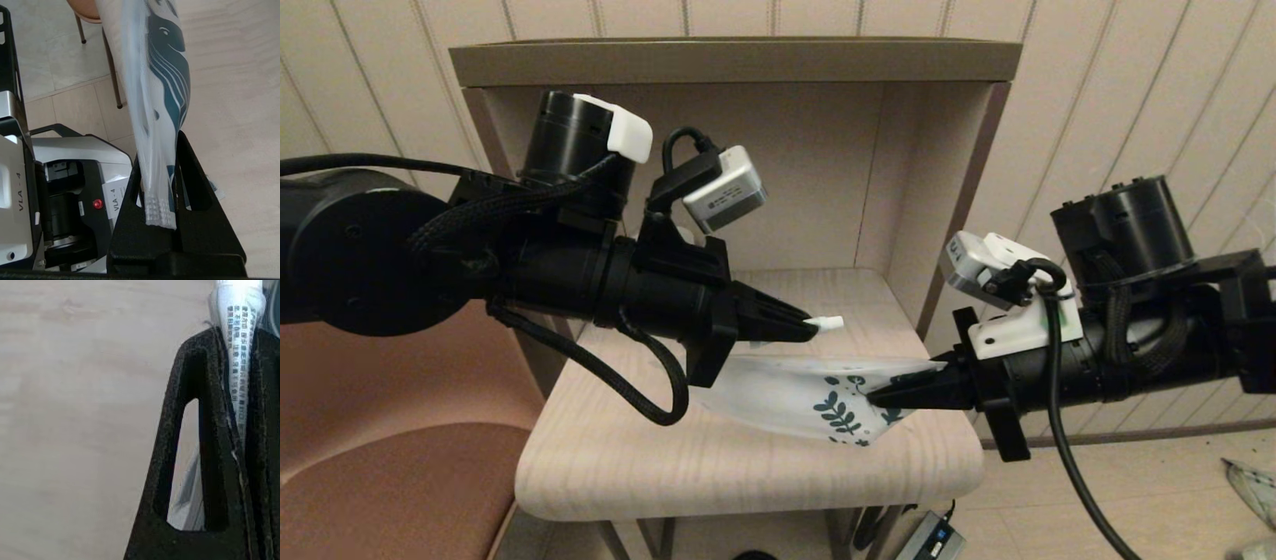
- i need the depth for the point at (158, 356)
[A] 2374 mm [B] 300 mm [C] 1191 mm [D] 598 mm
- [B]
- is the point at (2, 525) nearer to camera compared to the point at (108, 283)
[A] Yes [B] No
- [A]
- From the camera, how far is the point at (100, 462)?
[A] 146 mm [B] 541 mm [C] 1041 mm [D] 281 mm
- [D]
